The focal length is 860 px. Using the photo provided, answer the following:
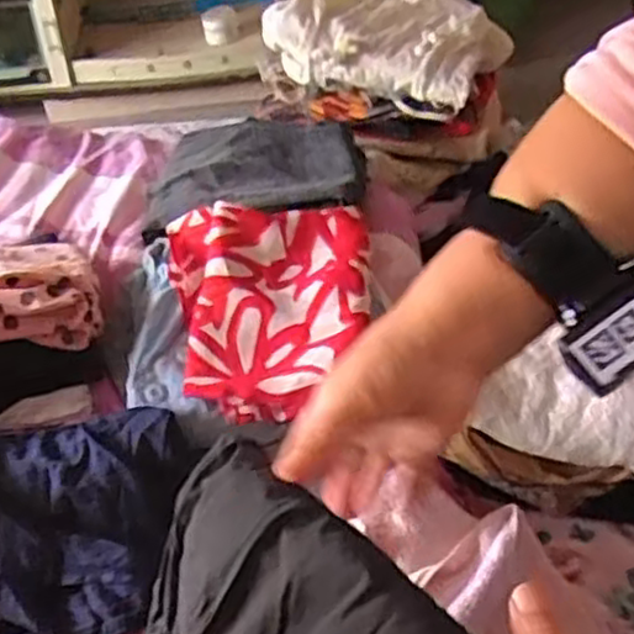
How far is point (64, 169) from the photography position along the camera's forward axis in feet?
3.377

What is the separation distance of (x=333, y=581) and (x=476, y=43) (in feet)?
2.546

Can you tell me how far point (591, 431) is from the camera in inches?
27.20

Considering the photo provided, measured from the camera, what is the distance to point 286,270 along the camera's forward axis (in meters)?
0.779

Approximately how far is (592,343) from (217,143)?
0.649 metres

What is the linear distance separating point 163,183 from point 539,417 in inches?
19.38

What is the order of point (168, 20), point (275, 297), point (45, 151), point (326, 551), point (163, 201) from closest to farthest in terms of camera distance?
1. point (326, 551)
2. point (275, 297)
3. point (163, 201)
4. point (45, 151)
5. point (168, 20)

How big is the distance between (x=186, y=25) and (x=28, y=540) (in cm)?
210.7

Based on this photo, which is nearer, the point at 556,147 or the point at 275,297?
the point at 556,147

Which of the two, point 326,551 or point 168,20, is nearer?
point 326,551

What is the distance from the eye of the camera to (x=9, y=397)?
770 mm

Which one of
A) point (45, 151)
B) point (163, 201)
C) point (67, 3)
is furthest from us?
point (67, 3)

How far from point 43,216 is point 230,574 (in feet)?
2.219

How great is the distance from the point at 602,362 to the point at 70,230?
2.255 ft

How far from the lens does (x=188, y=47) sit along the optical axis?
2251mm

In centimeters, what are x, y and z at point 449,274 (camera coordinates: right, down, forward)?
(6.5, -2.1, 43.0)

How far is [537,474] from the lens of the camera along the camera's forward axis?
28.12 inches

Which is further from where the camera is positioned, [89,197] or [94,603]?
[89,197]

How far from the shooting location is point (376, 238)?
895mm

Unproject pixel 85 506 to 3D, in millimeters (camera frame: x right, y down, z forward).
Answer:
(-172, 141, 627)

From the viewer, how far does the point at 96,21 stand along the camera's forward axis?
2341mm

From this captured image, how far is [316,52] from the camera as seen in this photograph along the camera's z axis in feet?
3.181

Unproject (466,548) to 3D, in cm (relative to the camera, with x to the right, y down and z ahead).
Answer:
(10.9, 17.0, 63.5)
